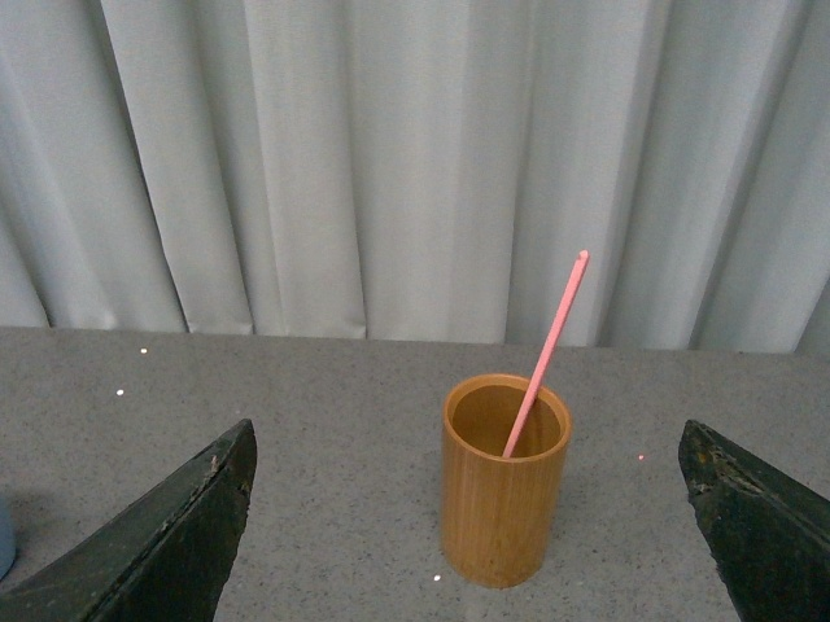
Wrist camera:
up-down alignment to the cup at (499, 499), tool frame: 0.183 m down
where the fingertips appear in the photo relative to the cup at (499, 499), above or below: above
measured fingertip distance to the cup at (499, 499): 0.234 m
